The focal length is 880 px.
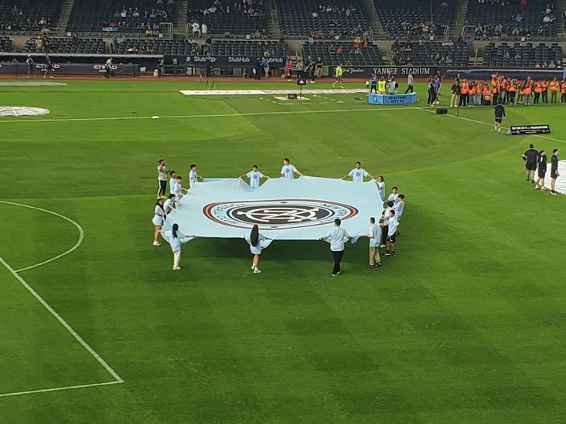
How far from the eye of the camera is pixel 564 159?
44.4 metres

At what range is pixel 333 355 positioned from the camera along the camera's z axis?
68.3 ft

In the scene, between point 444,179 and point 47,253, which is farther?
point 444,179

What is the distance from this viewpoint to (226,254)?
28234 mm

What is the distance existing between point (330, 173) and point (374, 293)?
16.7 metres

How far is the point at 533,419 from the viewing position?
1794 centimetres

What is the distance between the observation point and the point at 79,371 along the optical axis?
65.1ft

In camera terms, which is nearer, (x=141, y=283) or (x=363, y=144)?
(x=141, y=283)

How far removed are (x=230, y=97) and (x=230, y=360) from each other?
48573mm

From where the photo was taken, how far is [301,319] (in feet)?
75.3

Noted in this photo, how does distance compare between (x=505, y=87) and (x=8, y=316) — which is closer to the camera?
(x=8, y=316)

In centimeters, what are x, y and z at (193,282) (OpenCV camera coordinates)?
(-260, 205, 2559)

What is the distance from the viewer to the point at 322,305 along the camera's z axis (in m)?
24.0

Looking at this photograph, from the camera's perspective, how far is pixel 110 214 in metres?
32.9

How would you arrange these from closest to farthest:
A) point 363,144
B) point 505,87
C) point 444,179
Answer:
point 444,179
point 363,144
point 505,87

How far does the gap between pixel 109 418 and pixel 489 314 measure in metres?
10.8

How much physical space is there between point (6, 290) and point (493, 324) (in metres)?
13.4

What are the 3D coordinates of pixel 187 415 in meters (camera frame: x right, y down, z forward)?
(-1.95, 4.15, 17.97)

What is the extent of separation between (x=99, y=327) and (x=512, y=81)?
50.3 metres

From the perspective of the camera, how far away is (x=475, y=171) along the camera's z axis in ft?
137

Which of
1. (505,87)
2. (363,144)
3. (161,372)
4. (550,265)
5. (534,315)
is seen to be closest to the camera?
(161,372)

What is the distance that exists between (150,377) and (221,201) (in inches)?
501

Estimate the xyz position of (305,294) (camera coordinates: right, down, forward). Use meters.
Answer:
(0.64, 2.33, 24.73)
